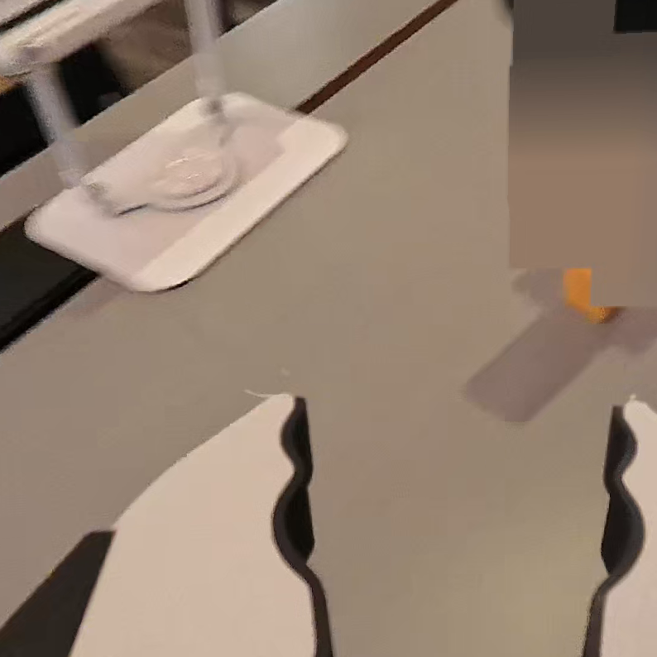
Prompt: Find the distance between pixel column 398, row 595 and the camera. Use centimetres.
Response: ~32.9 cm

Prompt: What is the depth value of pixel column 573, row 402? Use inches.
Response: ~15.2 in

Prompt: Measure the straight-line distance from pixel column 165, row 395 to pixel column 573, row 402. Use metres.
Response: ~0.263 m

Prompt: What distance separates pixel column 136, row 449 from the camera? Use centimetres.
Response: ~43.7 cm

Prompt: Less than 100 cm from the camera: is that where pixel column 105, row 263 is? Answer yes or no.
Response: yes

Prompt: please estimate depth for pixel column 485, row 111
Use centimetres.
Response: ~62.0 cm

